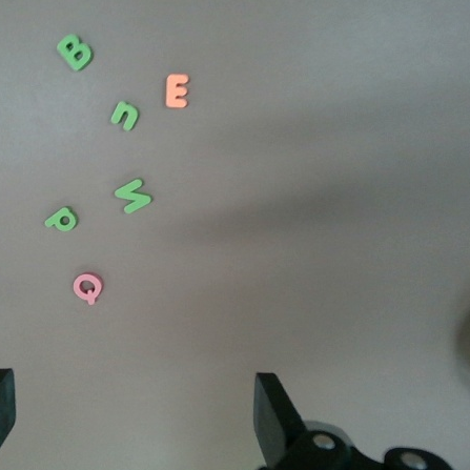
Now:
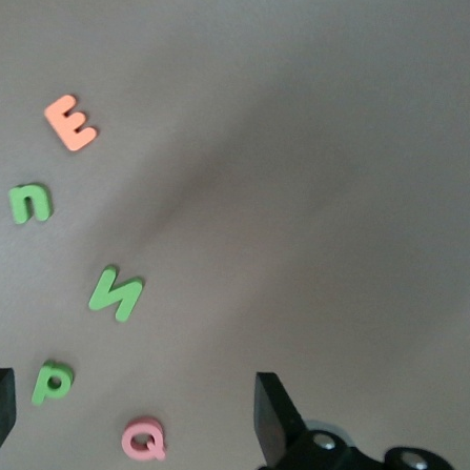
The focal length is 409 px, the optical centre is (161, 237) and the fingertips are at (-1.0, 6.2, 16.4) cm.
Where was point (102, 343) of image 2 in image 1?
[105, 217]
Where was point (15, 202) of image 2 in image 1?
[117, 109]
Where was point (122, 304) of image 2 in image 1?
[133, 204]
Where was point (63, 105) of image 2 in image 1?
[180, 79]
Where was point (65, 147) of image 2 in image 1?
[164, 101]
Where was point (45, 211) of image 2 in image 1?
[130, 126]
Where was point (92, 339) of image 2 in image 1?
[101, 211]
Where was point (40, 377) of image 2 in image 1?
[59, 212]
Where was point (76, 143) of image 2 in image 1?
[171, 103]
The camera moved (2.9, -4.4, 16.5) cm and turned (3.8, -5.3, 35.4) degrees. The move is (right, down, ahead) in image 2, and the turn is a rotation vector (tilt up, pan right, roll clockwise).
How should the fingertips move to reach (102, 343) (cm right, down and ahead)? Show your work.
Same point in image 1: (105, 217)
Lens distortion: small
Corrected for the turn = (105, 217) rotated by (-3.8, 5.3, -35.4) degrees = (148, 267)
Disparity in y = 267 - 343 = -76 px
Pixels from centre = 267 - 237 = 30 px
Depth = (focal length * move down - pixels from centre * move ahead) / disparity = (409 * (-4.4) - 30 * 16.5) / (-76) = (-1799.6 - 495) / (-76) = -2294.6 / (-76) = 30.2 cm
Right of the camera = (x - centre x) * depth / focal length = (102 - 161) * 30.2 / 409 = -4.4 cm
Down from the camera = (y - centre y) * depth / focal length = (343 - 237) * 30.2 / 409 = 7.8 cm
From the fingertips = (right, down, depth) - fingertips = (-4.4, 7.8, 30.2) - (-1.0, 6.2, 16.4) = (-3.4, 1.6, 13.8) cm
Would the fingertips close on that exact spot? no
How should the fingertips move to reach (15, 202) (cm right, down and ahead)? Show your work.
Same point in image 1: (117, 109)
Lens distortion: small
Corrected for the turn = (117, 109) rotated by (-3.8, 5.3, -35.4) degrees = (97, 174)
Disparity in x = 97 - 15 = 82 px
Pixels from centre = 97 - 161 = -64 px
Depth = (focal length * move right - pixels from centre * move ahead) / disparity = (409 * 2.9 - (-64) * 16.5) / 82 = (1186.1 - (-1056)) / 82 = 2242.1 / 82 = 27.3 cm
Right of the camera = (x - centre x) * depth / focal length = (15 - 161) * 27.3 / 409 = -9.7 cm
Down from the camera = (y - centre y) * depth / focal length = (202 - 237) * 27.3 / 409 = -2.3 cm
From the fingertips = (right, down, depth) - fingertips = (-9.7, -2.3, 27.3) - (-1.0, 6.2, 16.4) = (-8.7, -8.5, 10.9) cm
Would the fingertips close on that exact spot? no
